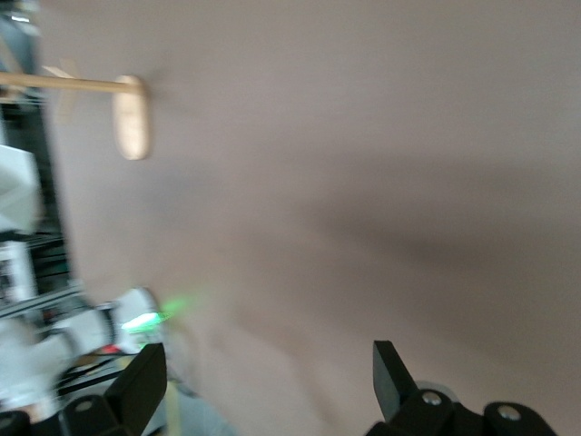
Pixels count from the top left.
estimated depth of the spot at (x=268, y=385): 80.8 cm
estimated depth of the rack seen at (x=126, y=113): 96.4 cm
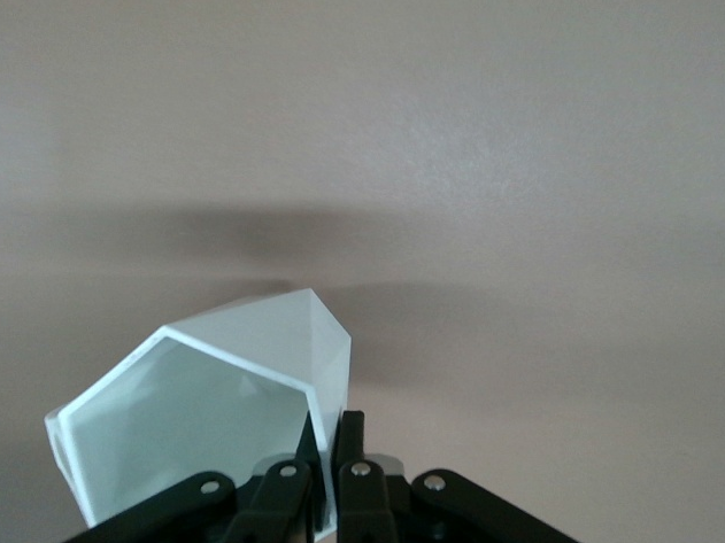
estimated depth of the bench seen at (x=511, y=168): 24.5 cm
estimated depth of the cup seen at (x=207, y=421): 18.6 cm
